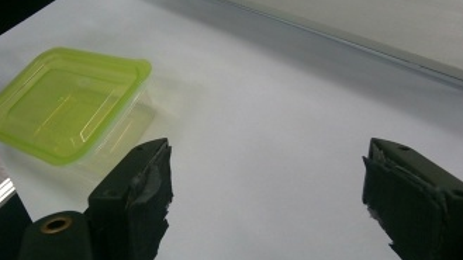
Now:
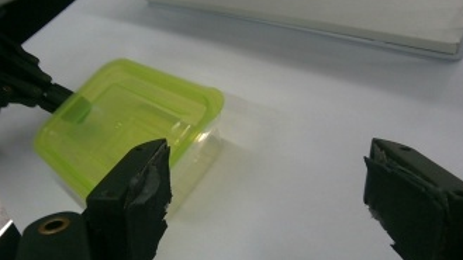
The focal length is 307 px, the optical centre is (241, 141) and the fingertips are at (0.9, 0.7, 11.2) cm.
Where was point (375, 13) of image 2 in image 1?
[413, 34]
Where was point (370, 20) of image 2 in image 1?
[407, 40]
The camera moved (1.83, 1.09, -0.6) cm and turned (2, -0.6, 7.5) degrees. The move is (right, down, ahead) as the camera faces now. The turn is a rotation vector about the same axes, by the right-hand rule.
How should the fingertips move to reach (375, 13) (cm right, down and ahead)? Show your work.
Match in image 1: (413, 34)
Lens distortion: small
Without the rotation = (413, 34) rotated by (-2, 0.6, -7.5) degrees = (400, 24)
Parallax in x = 400 - 375 = 25 px
Pixels from centre = 400 - 241 = 159 px
Depth = (focal length * move right - pixels from centre * move ahead) / parallax = (307 * 1.83 - 159 * (-0.6)) / 25 = (561.81 - (-95.4)) / 25 = 657.21 / 25 = 26.3 cm
Right of the camera = (x - centre x) * depth / focal length = (375 - 241) * 26.3 / 307 = 11.5 cm
Down from the camera = (y - centre y) * depth / focal length = (13 - 141) * 26.3 / 307 = -11.0 cm
From the fingertips = (right, down, depth) - fingertips = (11.5, -11.0, 26.3) - (0.9, 0.7, 11.2) = (10.6, -11.7, 15.1) cm
Between the fingers? no
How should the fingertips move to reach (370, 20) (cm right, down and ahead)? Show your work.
Match in image 1: (407, 40)
Lens distortion: small
Without the rotation = (407, 40) rotated by (-2, 0.6, -7.5) degrees = (395, 30)
Parallax in x = 395 - 370 = 25 px
Pixels from centre = 395 - 241 = 154 px
Depth = (focal length * move right - pixels from centre * move ahead) / parallax = (307 * 1.83 - 154 * (-0.6)) / 25 = (561.81 - (-92.4)) / 25 = 654.21 / 25 = 26.2 cm
Right of the camera: about 11.1 cm
Down from the camera: about -10.5 cm
From the fingertips = (right, down, depth) - fingertips = (11.1, -10.5, 26.2) - (0.9, 0.7, 11.2) = (10.2, -11.2, 15.0) cm
Between the fingers? no
